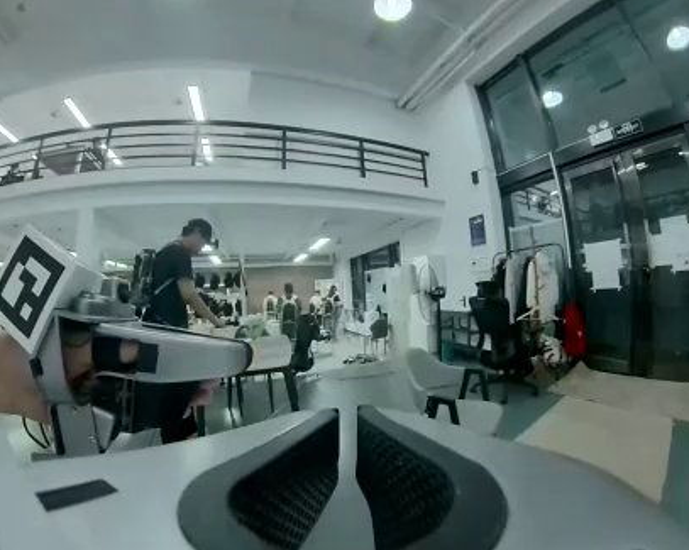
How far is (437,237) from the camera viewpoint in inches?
175.38

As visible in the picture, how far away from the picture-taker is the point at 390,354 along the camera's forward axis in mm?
4759

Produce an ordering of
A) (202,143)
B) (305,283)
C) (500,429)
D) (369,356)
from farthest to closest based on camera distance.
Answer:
(305,283) → (369,356) → (202,143) → (500,429)

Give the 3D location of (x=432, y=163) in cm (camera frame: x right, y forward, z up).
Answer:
(166.4, 451.8, 213.1)

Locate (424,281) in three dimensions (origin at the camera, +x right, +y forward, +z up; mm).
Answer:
(1377, 4313, -113)

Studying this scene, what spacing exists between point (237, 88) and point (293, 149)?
55.92 inches

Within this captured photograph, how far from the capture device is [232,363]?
163 millimetres

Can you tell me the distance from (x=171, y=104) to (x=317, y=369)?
15.517 ft

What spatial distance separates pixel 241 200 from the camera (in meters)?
3.143

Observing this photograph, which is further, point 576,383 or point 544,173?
point 544,173

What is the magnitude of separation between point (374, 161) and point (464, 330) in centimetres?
316.9

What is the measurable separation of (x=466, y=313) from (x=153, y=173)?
474.1 centimetres

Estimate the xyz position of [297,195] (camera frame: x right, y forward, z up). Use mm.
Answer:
(-651, 3416, 1097)

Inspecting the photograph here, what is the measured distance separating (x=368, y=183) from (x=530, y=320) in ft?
9.352

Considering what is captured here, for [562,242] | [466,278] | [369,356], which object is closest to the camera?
[562,242]

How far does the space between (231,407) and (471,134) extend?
16.588 feet

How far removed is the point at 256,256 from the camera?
5461 mm

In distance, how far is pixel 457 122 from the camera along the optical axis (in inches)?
151.83

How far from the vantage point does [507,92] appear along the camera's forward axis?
10.634 ft

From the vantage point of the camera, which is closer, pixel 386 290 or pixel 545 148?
pixel 545 148

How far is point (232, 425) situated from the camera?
1983 millimetres

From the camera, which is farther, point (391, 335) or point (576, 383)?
point (391, 335)

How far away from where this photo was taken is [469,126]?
3.653m
